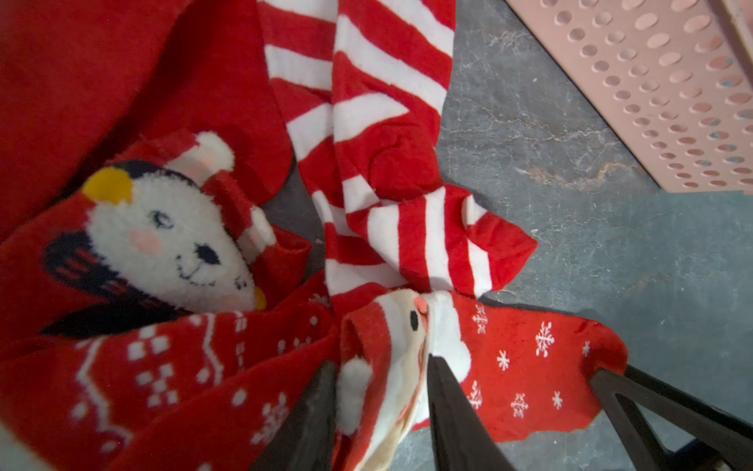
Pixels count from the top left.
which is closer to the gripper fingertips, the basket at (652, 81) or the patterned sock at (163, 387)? the patterned sock
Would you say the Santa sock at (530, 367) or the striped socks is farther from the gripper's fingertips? the Santa sock
